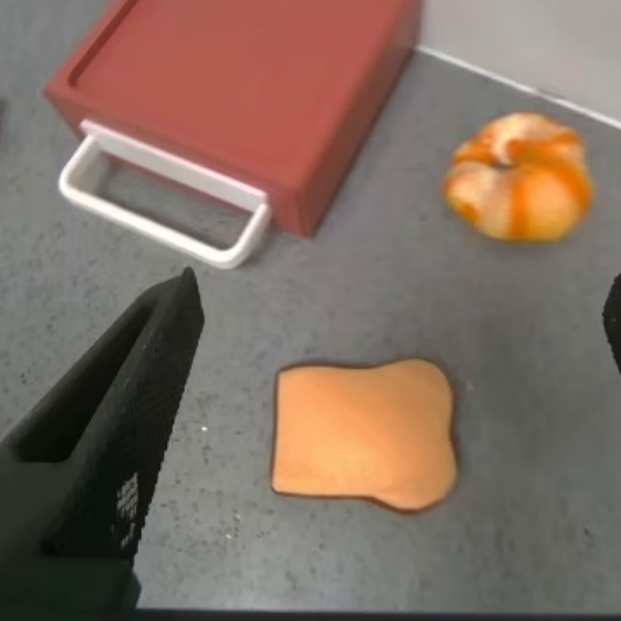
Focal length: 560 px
<question>Can I get the width of the white handle @ <106, 140>?
1) 17 mm
2) 32 mm
3) 57 mm</question>
<answer>3) 57 mm</answer>
